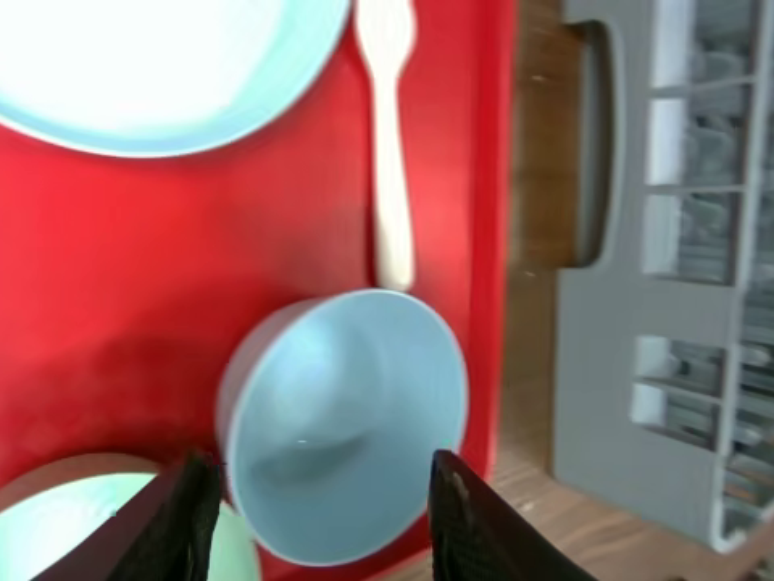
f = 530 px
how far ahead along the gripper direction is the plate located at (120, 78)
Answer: 0.137 m along the approach axis.
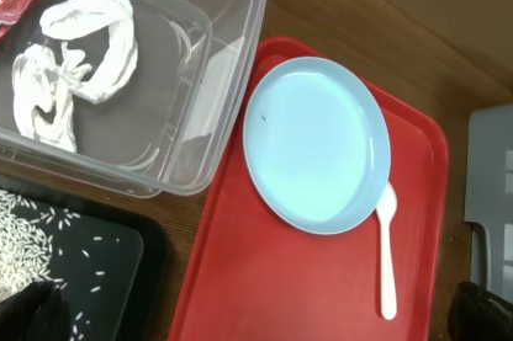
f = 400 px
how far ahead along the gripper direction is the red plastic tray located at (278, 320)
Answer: 0.204 m along the approach axis.
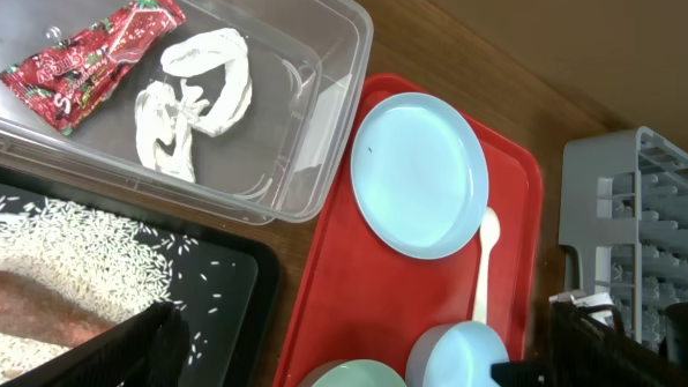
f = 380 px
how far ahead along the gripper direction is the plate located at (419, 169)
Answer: 0.325 m along the approach axis.
